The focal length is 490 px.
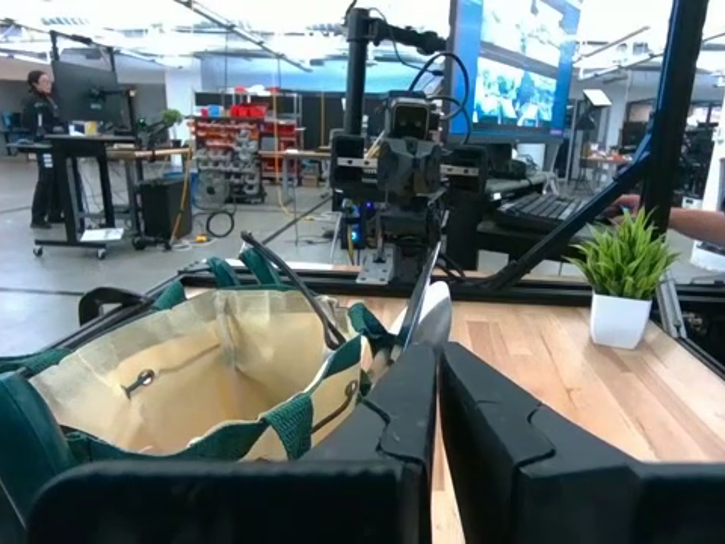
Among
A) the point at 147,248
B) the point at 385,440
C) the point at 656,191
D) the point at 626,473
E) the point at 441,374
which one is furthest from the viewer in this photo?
the point at 147,248

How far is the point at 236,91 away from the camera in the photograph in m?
3.972

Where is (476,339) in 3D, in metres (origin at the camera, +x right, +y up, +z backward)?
(0.115, -0.068, -0.485)

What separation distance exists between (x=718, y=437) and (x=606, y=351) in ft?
0.430

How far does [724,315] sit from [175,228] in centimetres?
353.1

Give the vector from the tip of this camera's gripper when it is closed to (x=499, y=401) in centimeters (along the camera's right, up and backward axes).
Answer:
(0.4, 0.0, 3.4)

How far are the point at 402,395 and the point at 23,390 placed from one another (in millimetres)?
114

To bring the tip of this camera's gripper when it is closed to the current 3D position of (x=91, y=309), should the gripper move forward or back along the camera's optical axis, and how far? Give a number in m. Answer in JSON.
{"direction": "forward", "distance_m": 0.479}

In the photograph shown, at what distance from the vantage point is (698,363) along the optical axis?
42.6 cm

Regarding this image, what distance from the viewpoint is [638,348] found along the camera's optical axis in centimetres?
45.4

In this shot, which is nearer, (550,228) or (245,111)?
(550,228)

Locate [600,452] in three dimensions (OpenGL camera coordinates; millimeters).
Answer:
(29, -22, -58)

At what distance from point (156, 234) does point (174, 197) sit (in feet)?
1.005

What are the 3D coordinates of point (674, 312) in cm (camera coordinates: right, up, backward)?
(34.7, -4.5, -51.9)

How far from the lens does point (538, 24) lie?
84.4cm

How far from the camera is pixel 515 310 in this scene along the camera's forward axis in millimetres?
543

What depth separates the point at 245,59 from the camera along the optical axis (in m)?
3.956

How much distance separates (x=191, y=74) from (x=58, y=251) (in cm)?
173.0

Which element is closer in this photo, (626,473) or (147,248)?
(626,473)

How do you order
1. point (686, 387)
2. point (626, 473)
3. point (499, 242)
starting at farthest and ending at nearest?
point (499, 242), point (686, 387), point (626, 473)

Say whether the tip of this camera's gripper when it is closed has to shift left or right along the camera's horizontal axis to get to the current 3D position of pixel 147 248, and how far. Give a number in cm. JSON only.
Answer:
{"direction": "left", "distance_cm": 147.7}

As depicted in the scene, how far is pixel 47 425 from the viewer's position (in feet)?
0.453

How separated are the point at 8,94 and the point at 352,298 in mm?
5143

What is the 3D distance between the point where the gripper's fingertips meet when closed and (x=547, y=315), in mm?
463

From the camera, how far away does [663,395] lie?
38.2 cm

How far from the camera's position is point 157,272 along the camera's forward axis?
9.670 feet

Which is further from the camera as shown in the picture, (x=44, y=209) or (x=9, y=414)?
(x=44, y=209)
